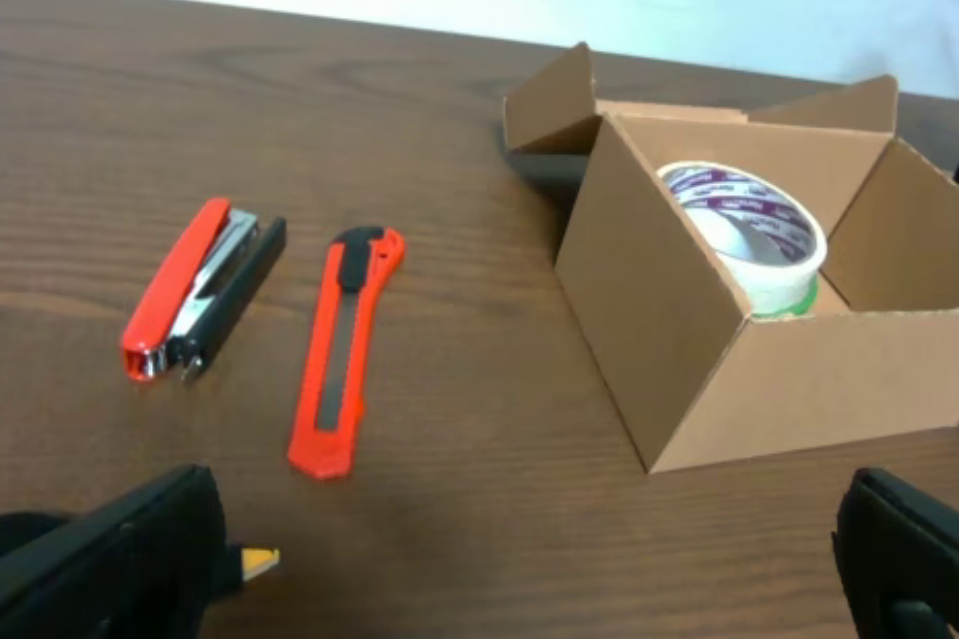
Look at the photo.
Question: If the image were rotated a full 360 degrees, which side would the roll @ 759,227 be on, right or left?
Answer: right

Question: With a horizontal ruler's zero at the left edge of the photo, which has the smaller reading, the orange-red box cutter @ 366,250 or the roll @ 759,227?
Answer: the orange-red box cutter

